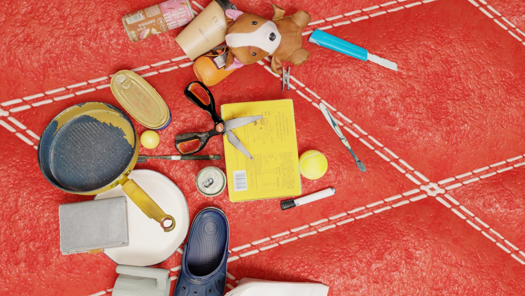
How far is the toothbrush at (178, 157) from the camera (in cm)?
83.0
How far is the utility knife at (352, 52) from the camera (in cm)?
88.2
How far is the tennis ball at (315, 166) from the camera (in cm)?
83.6
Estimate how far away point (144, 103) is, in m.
0.788
